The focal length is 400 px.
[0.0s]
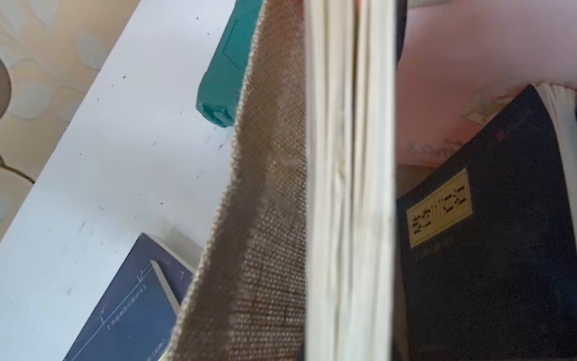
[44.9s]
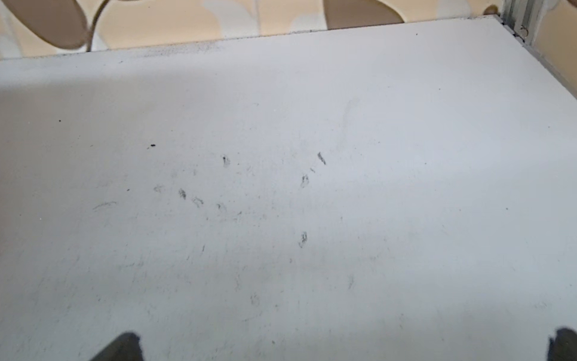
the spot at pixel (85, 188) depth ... 12.1 inches
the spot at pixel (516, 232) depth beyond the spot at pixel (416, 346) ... 1.3 inches
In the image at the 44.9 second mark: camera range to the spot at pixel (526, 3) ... 16.5 inches
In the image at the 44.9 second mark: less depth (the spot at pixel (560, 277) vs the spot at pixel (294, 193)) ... the spot at pixel (560, 277)
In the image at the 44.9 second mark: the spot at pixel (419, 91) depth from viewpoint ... 13.4 inches
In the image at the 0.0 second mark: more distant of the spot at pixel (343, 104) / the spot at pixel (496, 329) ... the spot at pixel (496, 329)
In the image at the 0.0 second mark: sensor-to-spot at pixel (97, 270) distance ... 21.0 inches
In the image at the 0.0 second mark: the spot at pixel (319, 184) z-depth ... 2.8 inches
